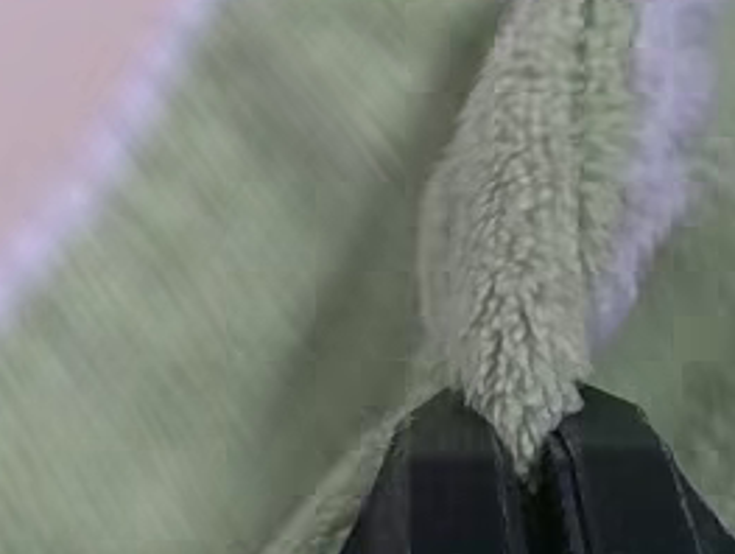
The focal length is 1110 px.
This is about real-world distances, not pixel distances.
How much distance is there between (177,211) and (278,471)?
0.037m

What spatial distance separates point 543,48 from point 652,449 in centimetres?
3.9

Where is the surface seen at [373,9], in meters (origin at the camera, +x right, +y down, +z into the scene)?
(0.001, -0.033, 0.137)

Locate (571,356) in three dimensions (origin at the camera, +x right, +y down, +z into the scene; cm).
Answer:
(1.5, 0.6, 8.3)

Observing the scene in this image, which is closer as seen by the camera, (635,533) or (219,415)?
(635,533)

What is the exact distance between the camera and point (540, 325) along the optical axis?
0.274 ft

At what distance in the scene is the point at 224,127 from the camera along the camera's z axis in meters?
0.138

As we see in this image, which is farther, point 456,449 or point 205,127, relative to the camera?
point 205,127

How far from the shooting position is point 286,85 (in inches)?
5.43

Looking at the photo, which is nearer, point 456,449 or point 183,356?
point 456,449

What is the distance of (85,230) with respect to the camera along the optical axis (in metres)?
0.133

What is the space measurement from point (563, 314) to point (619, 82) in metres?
0.024

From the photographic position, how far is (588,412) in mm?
80

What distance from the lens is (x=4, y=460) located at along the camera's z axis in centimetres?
11.5

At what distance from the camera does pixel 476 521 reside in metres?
0.070

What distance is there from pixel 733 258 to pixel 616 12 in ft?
0.081

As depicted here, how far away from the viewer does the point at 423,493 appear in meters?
0.072

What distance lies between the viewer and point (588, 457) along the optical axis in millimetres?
75

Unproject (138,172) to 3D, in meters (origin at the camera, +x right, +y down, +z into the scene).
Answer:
(-0.028, -0.013, 0.137)

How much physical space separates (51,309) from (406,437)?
63 mm
